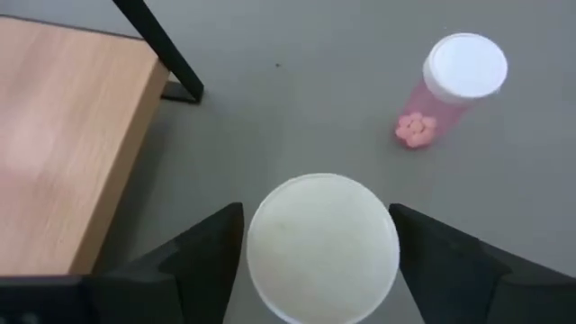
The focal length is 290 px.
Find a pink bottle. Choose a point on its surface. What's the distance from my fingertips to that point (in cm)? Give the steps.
Where the fingertips would meet: at (317, 215), depth ≈ 11.0 cm
Pink bottle: at (464, 71), depth ≈ 10.4 cm
Ahead = object depth − fingertip depth = 10.4 − 11.0 = -0.6 cm
Right of the fingertips ≈ 5.2 cm
Down from the fingertips ≈ -5.2 cm
Distance = √(ahead² + right² + down²) = √((-0.6)² + 5.2² + (-5.2)²) = 7.4 cm
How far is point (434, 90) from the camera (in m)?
0.11
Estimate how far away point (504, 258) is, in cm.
6.5
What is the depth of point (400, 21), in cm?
18.8
